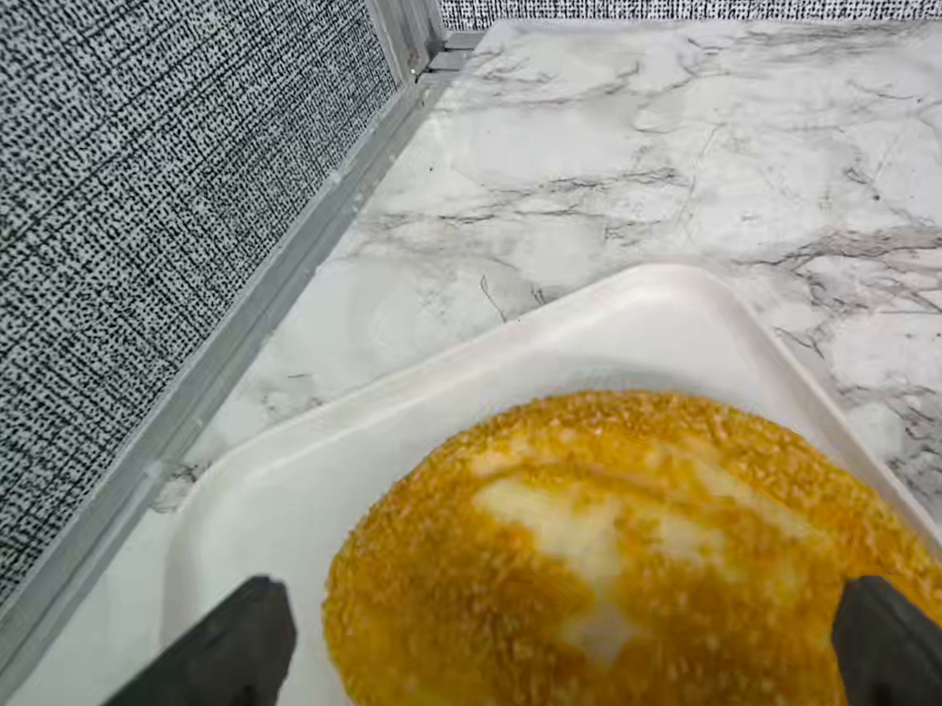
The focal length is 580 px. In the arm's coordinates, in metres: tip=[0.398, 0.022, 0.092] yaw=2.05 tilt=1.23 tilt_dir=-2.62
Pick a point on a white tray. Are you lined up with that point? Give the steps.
White tray: at (656, 330)
Spot straight below the gripper: (573, 662)
Error right in the picture ≈ 0.033 m
Error up in the picture ≈ 0.115 m
Picture right, in the arm's axes = (cos(yaw), sin(yaw)) = (cos(2.05), sin(2.05)) = (-0.461, 0.887)
Picture up, in the arm's axes = (-sin(yaw), cos(yaw)) = (-0.887, -0.461)
Move = error right * picture right + error up * picture up = 0.033 * (-0.461, 0.887) + 0.115 * (-0.887, -0.461) = (-0.117, -0.024) m
New position = tip + move = (0.398, 0.022) + (-0.117, -0.024) = (0.281, -0.002) m
Length of the move = sqrt((-0.117)^2 + (-0.024)^2) = 0.119 m
Lined up (within 0.02 m)? 0.119 >= 0.02, so no
